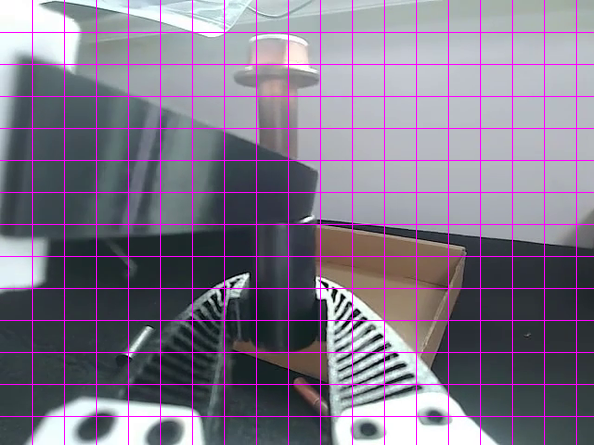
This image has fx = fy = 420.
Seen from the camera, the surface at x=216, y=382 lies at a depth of 90mm.
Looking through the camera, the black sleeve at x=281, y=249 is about 113mm away.
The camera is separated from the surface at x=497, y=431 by 252mm.
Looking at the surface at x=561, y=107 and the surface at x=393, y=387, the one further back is the surface at x=561, y=107.
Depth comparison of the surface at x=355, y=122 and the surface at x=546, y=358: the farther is the surface at x=355, y=122.
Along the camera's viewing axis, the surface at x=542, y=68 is 398mm out.
